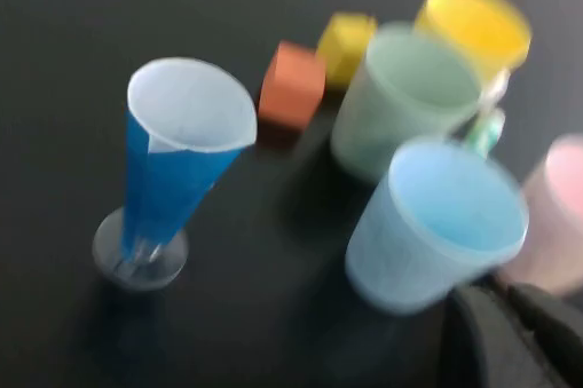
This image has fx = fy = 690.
**From the image, estimate how long the green cup at (416, 87) really is. (in mm) Leave out the unit.**
101

**How wide is the green cup at (416, 87) from the gripper's point of view? (in mm) Leave out the unit.**
67

